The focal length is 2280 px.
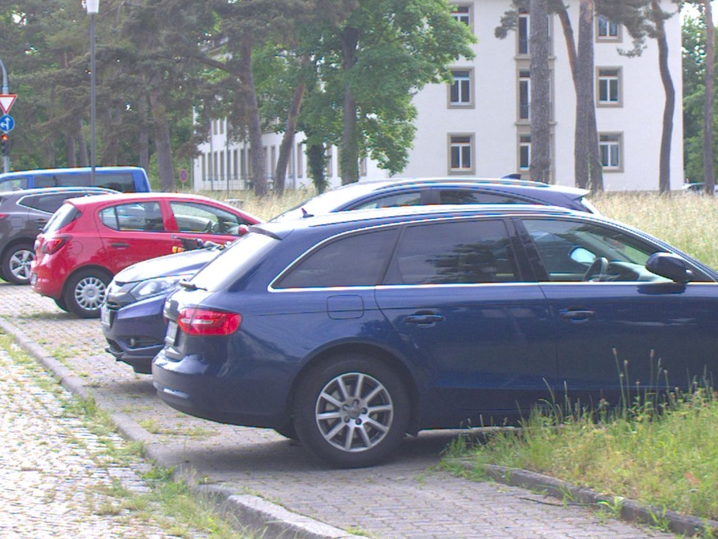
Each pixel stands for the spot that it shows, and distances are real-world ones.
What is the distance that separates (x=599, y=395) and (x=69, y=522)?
3.30m

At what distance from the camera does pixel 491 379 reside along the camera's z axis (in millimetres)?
12844

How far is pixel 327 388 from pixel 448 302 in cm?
83

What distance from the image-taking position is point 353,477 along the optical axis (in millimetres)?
12785

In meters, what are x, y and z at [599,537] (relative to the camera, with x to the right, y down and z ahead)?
(1.05, 1.17, 10.09)

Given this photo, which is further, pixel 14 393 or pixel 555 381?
pixel 14 393

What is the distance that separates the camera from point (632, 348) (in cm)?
1292

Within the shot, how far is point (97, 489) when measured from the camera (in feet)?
41.4

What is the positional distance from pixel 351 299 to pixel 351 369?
39 cm

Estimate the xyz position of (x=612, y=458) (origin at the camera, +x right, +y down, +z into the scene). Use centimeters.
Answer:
(125, 92, 1133)

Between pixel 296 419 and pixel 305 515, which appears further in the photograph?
pixel 296 419

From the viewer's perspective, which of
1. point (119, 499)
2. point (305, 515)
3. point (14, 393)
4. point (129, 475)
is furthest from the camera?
point (14, 393)

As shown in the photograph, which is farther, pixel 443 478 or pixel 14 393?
pixel 14 393

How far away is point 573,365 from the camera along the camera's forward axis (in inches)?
507

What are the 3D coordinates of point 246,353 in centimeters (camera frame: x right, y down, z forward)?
(-63, 46, 1272)

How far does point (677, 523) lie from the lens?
1004 centimetres

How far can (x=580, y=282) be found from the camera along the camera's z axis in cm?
1432

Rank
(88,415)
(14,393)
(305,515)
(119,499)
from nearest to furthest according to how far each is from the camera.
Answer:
1. (305,515)
2. (119,499)
3. (88,415)
4. (14,393)

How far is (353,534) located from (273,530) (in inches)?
21.5

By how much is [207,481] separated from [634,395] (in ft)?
8.60

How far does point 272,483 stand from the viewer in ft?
41.1

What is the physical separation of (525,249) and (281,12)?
57450 mm

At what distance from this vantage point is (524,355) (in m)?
12.9
